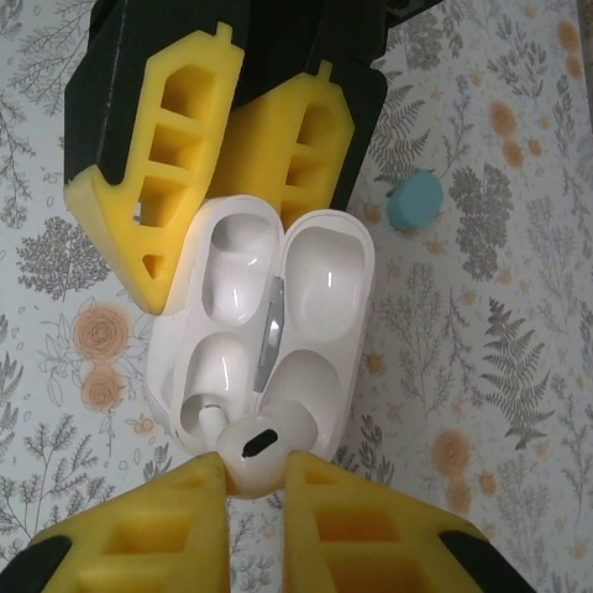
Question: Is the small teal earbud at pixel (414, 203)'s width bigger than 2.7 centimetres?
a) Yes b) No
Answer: a

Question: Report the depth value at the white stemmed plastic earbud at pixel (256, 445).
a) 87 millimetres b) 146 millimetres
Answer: a

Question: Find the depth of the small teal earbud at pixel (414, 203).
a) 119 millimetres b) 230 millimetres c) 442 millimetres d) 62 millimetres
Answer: c

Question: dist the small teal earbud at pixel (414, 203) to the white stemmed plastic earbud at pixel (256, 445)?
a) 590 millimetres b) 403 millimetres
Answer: b

